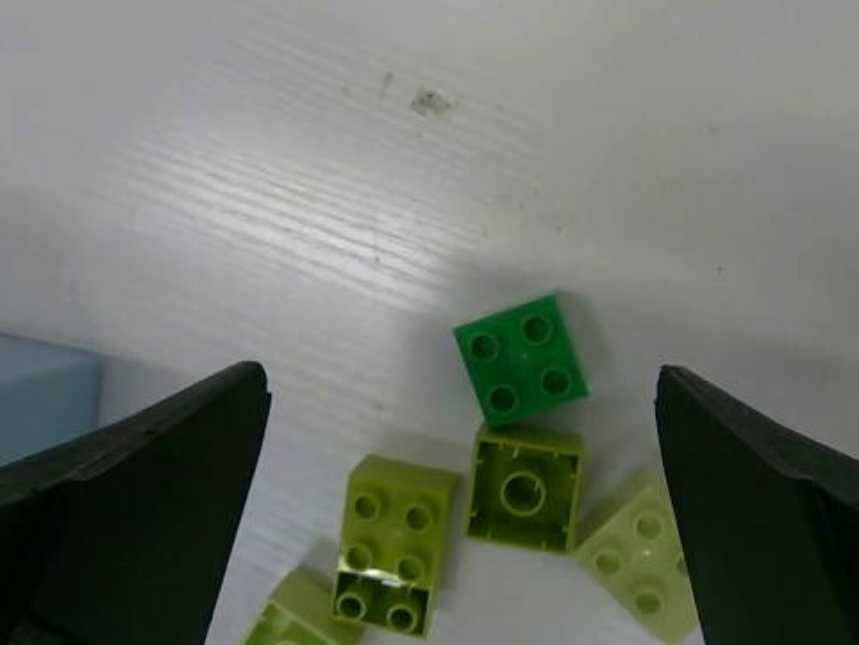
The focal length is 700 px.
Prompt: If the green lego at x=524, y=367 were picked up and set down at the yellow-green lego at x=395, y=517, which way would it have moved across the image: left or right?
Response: left

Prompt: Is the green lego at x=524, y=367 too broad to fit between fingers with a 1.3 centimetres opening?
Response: yes

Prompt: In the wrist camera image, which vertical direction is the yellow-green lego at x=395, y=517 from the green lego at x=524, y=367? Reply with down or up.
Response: down

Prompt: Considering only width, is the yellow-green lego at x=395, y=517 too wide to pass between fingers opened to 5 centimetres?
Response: no

